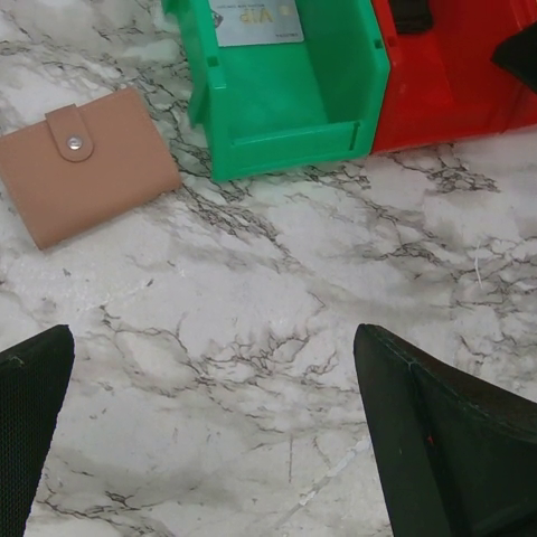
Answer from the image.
Which way does the silver-grey card have to go in the picture to reach the card holder near (85, 165)? Up or down?
=> Down
Horizontally in the image, is the silver-grey card on the left or the right of the card holder near (85, 165)?
=> Right
Does the card holder near (85, 165) span less than 1.7 inches in width? (yes/no)
=> No
